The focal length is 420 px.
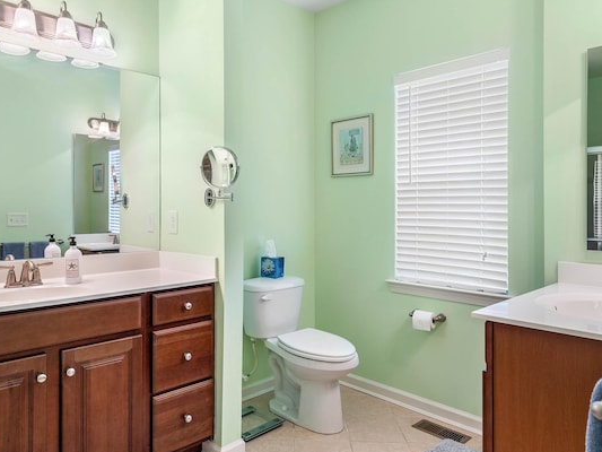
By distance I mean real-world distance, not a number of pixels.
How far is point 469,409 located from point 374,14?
2444mm

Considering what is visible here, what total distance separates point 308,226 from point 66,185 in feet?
5.42

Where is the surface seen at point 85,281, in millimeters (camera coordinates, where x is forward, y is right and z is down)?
(1975, -1036, 268)

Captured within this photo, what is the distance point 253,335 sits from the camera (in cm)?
255

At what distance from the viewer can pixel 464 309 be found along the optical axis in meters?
2.41

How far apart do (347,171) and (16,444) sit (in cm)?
231

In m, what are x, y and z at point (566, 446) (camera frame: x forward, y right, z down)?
(1.34, 0.81, 0.67)

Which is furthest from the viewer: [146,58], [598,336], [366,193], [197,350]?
[366,193]

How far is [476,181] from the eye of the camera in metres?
2.38

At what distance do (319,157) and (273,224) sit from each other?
2.12 feet

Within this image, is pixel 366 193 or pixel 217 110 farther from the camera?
pixel 366 193

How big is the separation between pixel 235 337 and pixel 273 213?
3.36 ft

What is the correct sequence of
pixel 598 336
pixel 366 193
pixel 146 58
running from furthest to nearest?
pixel 366 193, pixel 146 58, pixel 598 336

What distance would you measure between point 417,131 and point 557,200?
0.90 metres

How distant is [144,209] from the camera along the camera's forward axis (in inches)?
94.0

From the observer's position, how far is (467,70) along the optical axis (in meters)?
2.38

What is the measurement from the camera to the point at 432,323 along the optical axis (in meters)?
2.45

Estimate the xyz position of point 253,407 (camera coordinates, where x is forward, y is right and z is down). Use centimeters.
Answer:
(263, -30, 113)

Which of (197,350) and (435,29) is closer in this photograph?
(197,350)

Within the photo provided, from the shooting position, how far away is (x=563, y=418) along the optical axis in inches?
53.1

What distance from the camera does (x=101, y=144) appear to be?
7.30 ft

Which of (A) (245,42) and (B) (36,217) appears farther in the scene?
(A) (245,42)

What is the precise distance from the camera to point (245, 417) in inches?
98.5
